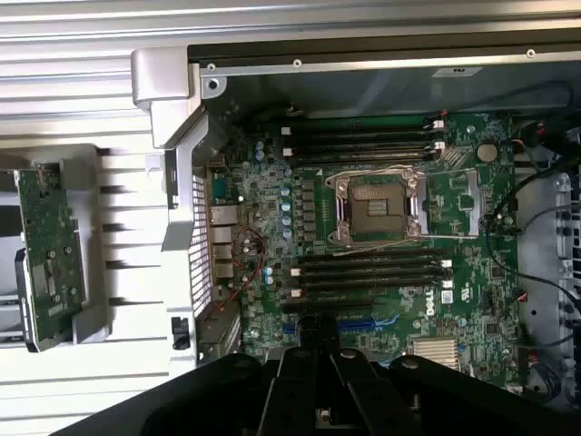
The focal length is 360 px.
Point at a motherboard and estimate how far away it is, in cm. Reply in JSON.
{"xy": [472, 191], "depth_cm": 30.5}
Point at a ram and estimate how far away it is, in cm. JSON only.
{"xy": [372, 265], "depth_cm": 35.9}
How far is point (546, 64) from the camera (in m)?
0.21
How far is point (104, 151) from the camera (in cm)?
37.3
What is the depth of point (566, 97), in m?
0.30
